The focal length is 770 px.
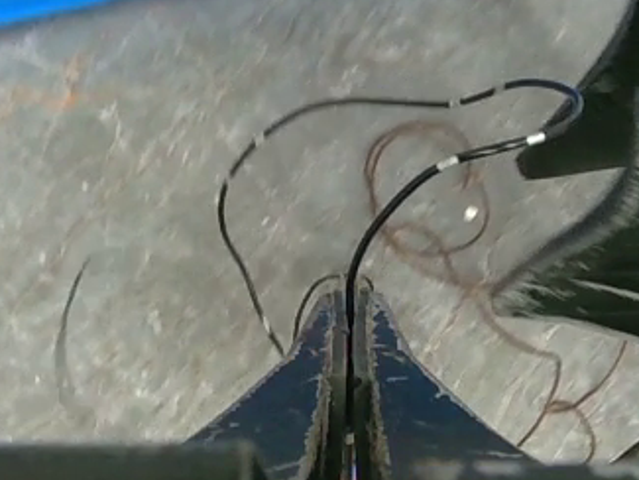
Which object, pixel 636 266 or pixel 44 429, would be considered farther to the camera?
pixel 44 429

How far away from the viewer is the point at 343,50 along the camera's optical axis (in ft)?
1.391

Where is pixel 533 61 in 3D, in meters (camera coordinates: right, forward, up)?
(0.128, 0.451, 0.106)

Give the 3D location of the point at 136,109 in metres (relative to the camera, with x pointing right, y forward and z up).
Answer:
(-0.091, 0.389, 0.066)

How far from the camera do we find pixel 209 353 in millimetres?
366

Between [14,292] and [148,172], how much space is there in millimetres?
83

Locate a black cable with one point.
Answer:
(398, 199)

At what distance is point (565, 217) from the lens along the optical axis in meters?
0.428

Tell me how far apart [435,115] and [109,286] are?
0.196 meters

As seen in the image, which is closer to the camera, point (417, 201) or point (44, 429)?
point (44, 429)

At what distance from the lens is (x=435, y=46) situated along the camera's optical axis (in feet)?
1.438

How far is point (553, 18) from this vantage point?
0.463 metres

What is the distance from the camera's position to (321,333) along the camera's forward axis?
0.397 ft

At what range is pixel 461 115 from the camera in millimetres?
430

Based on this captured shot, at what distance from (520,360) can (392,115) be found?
0.148 metres

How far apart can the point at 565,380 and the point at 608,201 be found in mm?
188

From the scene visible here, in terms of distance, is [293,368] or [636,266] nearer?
[293,368]

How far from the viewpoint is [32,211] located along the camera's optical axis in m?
0.365
